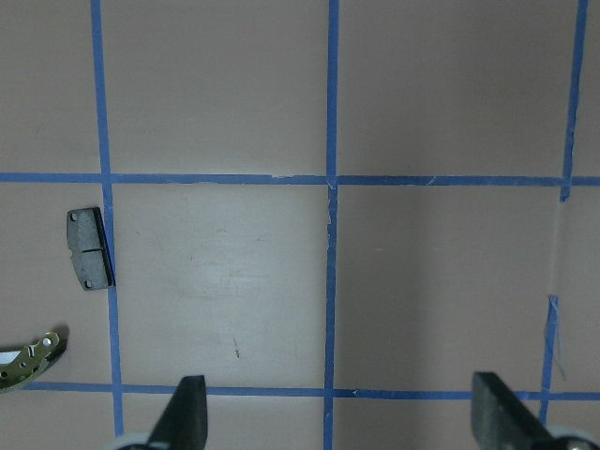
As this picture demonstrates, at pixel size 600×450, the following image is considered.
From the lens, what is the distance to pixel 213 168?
0.455m

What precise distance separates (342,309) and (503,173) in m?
0.221

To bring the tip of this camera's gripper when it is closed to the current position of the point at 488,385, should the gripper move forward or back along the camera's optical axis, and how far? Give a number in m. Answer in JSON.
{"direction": "back", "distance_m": 0.027}

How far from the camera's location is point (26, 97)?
44.9 cm

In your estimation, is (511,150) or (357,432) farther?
(357,432)

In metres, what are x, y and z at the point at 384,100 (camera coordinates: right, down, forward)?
(0.084, -0.128, 0.442)

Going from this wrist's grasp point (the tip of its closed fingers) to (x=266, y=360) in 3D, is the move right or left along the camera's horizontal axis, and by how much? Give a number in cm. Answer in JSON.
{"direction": "left", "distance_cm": 5.2}

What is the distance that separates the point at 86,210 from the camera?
456 millimetres

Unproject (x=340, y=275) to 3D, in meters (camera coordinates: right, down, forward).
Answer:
(0.041, 0.052, 0.469)

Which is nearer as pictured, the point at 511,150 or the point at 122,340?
the point at 511,150

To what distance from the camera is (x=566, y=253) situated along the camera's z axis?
0.460m

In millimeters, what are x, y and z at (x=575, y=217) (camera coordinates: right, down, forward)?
(286, -9, 455)

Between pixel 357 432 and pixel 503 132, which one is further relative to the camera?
pixel 357 432

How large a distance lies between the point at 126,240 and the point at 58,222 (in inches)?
2.95

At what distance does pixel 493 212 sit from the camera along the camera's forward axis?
0.456 meters

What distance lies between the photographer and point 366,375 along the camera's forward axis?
0.484 meters

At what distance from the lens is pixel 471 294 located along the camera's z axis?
469 mm

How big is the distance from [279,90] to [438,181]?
0.188 meters

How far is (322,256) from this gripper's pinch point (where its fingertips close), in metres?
0.307

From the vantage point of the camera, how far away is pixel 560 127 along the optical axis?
17.41 inches

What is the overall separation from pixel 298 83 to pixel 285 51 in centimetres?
3.5

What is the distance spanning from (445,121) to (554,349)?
0.276 meters

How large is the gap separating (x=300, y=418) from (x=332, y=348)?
0.300 feet

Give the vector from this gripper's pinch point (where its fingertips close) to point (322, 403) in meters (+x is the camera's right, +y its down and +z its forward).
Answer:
(0.011, 0.142, 0.330)

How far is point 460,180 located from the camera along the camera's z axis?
1.482ft
